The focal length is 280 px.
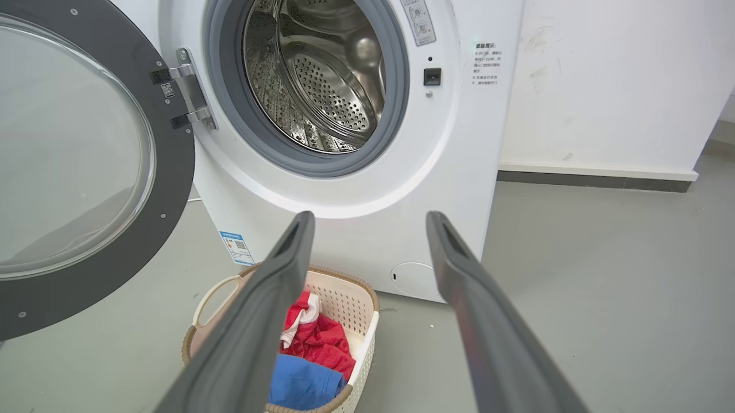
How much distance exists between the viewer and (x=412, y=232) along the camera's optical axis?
512 millimetres

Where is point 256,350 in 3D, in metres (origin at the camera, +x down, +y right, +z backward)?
(0.034, -0.025, -0.064)

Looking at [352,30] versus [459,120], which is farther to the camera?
[352,30]

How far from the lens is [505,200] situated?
36.67 inches

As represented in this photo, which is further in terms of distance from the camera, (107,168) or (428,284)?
(428,284)

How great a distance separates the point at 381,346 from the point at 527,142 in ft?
2.571

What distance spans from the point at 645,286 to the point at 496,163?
0.553 meters

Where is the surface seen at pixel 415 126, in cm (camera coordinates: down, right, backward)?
(-11.4, 7.5, -42.0)

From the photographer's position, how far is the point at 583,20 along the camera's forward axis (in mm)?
710

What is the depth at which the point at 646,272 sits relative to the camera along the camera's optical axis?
637 millimetres

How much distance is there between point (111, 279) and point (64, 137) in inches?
9.56

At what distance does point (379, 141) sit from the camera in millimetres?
451

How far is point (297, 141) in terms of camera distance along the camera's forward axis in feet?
1.886

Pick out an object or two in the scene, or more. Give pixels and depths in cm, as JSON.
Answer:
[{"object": "metal hinge", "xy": [193, 86], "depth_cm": 49.4}, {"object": "small blue label", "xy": [235, 247], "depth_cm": 72.1}]

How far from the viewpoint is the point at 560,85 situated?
2.652 ft

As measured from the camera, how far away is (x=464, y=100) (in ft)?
1.181

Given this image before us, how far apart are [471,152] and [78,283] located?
2.101 ft

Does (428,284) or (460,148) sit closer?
(460,148)
